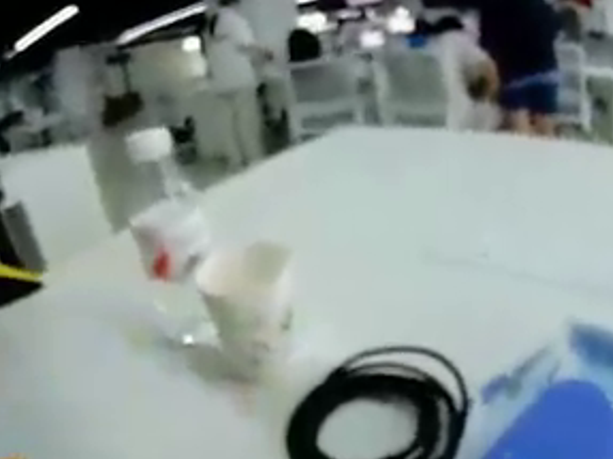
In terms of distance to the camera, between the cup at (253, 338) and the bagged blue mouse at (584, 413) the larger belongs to the cup.
